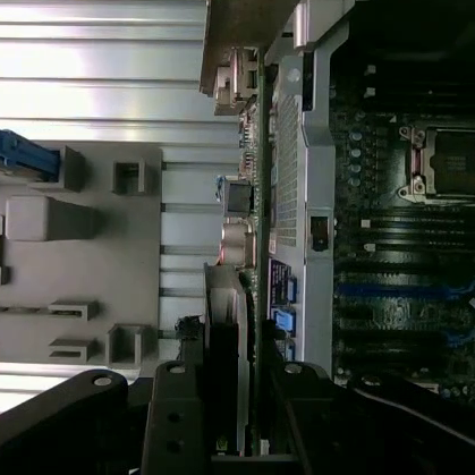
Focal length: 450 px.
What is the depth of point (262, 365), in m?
0.121
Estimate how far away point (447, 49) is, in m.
0.381
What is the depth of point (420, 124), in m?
0.399
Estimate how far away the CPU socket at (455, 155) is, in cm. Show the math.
True size ≈ 7.5 cm
Edge pixels: (455, 121), (455, 204)
Apparent size = 204 - 121 = 83 px
Distance from the camera = focal length × true size / apparent size = 450 × 7.5 / 83 = 40.7 cm
